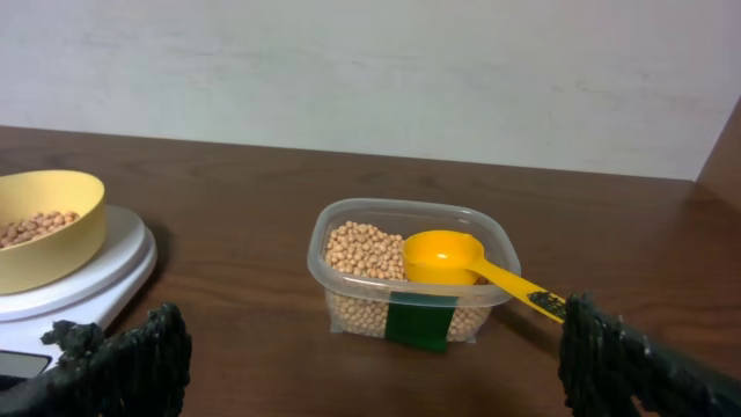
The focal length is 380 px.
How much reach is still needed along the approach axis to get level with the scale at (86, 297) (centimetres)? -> 15.6 centimetres.
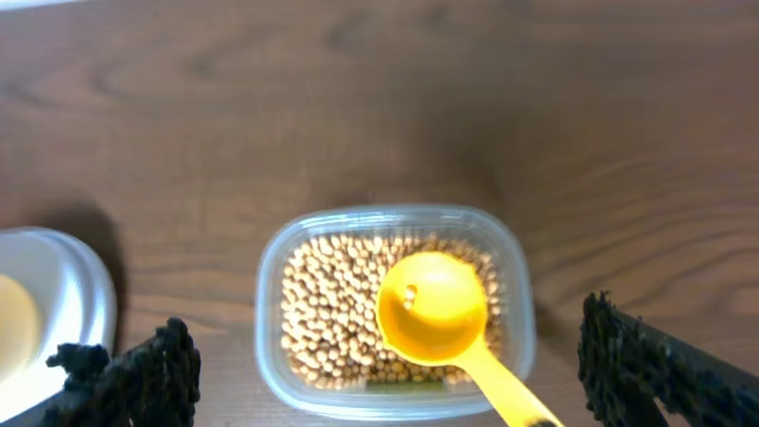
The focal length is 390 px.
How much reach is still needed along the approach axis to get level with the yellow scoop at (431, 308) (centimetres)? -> 12.4 centimetres.
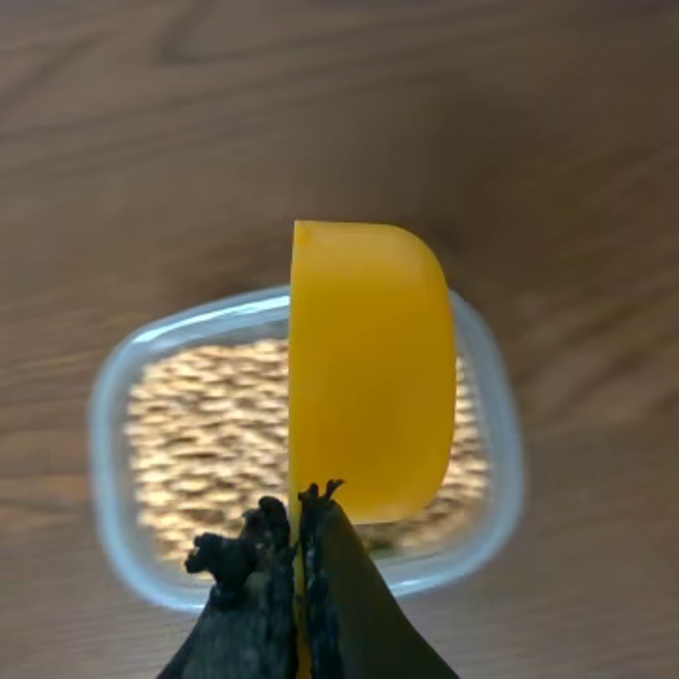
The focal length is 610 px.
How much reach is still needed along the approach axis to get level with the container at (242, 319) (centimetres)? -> 16.1 centimetres.
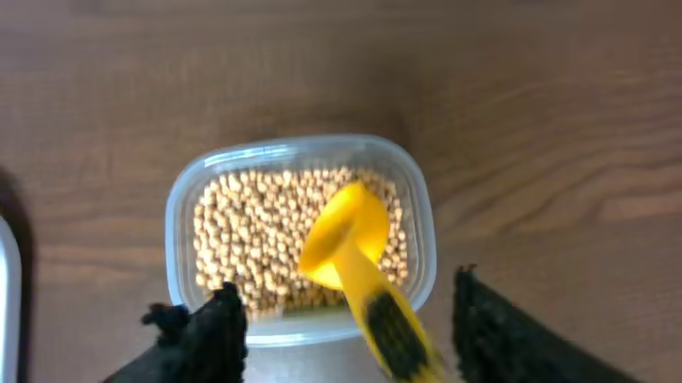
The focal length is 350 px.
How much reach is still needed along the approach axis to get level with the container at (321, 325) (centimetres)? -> 8.2 centimetres.
